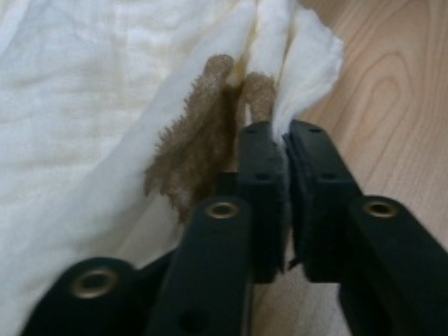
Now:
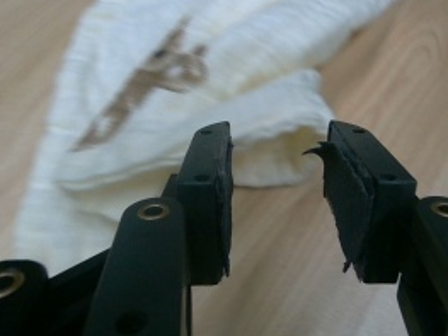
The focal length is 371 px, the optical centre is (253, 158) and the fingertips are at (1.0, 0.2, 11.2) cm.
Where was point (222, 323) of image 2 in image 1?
out of view
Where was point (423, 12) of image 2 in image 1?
[384, 25]
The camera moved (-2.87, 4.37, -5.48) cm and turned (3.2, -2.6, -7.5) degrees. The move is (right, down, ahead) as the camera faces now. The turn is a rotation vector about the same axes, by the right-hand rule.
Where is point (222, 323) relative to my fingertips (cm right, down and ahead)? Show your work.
Match in image 1: out of view, so can't triangulate
Depth by eye ≈ 12.7 cm
Right of the camera = (x − centre x) × depth / focal length = (222 − 253) × 12.7 / 371 = -1.1 cm
Down from the camera = (y − centre y) × depth / focal length = (323 − 158) × 12.7 / 371 = 5.6 cm
From the fingertips = (right, down, depth) − fingertips = (-1.1, 5.6, 12.7) − (1.0, 0.2, 11.2) = (-2.1, 5.4, 1.5) cm
If I closed now, would that point be between the fingertips? no
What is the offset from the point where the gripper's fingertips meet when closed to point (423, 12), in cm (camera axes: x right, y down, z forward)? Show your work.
Match in image 1: (384, 25)
Lens distortion: small
Corrected for the turn = (384, 25) rotated by (-3.2, 2.6, 7.5) degrees = (416, 65)
Shift in y = 65 − 12 = 53 px
Pixels from centre = 65 − 158 = -93 px
Depth = (focal length × move down − pixels from centre × move ahead) / shift = (371 × 4.37 − (-93) × (-5.48)) / 53 = (1621.27 − 509.64) / 53 = 1111.63 / 53 = 21.0 cm
Right of the camera = (x − centre x) × depth / focal length = (423 − 253) × 21.0 / 371 = 9.6 cm
Down from the camera = (y − centre y) × depth / focal length = (12 − 158) × 21.0 / 371 = -8.3 cm
From the fingertips = (right, down, depth) − fingertips = (9.6, -8.3, 21.0) − (1.0, 0.2, 11.2) = (8.6, -8.5, 9.8) cm
If I closed now, would that point be between the fingertips? no
